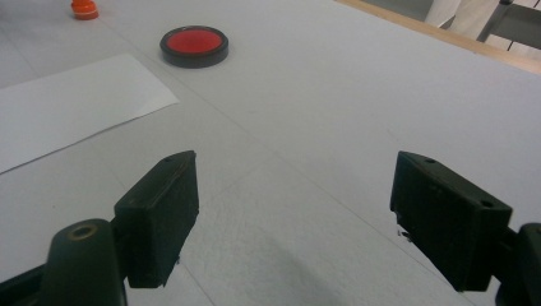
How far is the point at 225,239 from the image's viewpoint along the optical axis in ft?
0.503

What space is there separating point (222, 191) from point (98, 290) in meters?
0.128

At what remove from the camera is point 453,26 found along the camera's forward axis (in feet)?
5.768

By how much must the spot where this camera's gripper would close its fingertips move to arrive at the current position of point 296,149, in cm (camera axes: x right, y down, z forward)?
(1.1, -0.9, 9.1)

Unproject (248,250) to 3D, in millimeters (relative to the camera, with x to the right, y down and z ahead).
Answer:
(-12, 53, 150)

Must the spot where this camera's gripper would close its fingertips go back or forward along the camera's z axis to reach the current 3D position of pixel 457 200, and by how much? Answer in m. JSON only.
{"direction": "back", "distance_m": 0.044}

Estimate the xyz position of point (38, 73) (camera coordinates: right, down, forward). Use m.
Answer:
(-0.211, -0.073, 0.252)

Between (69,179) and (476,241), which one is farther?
(69,179)

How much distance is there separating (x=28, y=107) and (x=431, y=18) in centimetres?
169.1

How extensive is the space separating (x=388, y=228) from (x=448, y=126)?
12.3 centimetres

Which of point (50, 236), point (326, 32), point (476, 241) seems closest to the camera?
point (476, 241)

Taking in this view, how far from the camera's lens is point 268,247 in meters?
0.151

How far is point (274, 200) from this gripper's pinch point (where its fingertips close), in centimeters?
6.5

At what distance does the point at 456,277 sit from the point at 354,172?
0.404 ft

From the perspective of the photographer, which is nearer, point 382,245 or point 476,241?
point 476,241

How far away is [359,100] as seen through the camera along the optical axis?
250mm

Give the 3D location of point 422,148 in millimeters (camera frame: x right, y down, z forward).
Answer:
(117, -3, 212)

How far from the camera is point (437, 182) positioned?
7.6 cm

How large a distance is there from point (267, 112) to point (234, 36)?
0.144 m

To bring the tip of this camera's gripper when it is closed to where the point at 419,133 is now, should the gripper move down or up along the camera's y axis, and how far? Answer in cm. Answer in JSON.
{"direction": "up", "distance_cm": 2.2}

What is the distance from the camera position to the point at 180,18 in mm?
350

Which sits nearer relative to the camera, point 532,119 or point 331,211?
point 331,211

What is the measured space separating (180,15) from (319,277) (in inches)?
13.73

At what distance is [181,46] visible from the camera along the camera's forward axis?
10.86 inches

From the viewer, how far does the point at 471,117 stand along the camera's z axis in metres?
0.241

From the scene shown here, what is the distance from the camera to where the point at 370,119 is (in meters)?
0.232

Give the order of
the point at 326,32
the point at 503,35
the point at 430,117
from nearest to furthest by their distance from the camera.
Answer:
the point at 430,117 → the point at 326,32 → the point at 503,35
